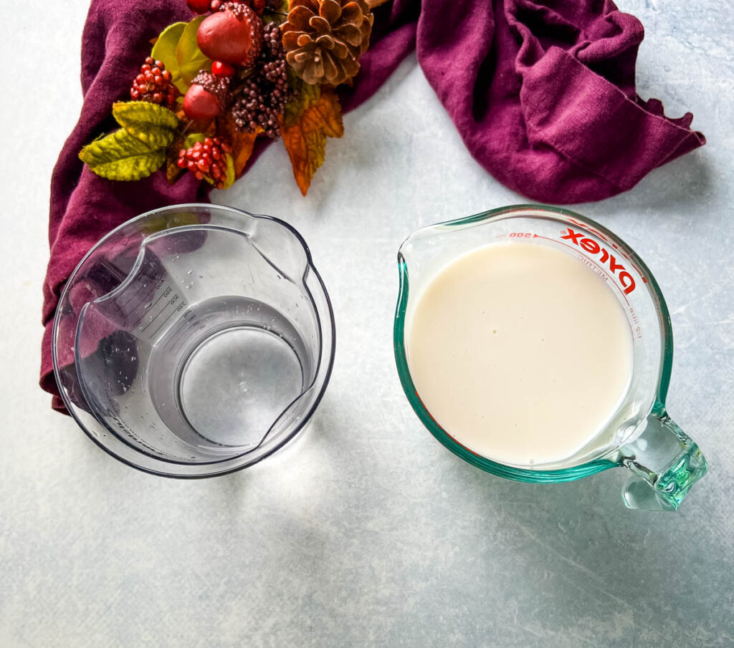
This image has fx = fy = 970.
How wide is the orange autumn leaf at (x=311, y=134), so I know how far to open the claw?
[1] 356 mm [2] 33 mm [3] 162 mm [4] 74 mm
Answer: [2]
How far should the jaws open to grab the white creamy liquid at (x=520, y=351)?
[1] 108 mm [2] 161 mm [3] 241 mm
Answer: [1]
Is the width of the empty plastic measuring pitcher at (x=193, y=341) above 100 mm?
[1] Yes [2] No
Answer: [1]
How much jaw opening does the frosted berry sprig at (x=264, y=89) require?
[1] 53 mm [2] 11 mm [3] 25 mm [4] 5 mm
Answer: [3]
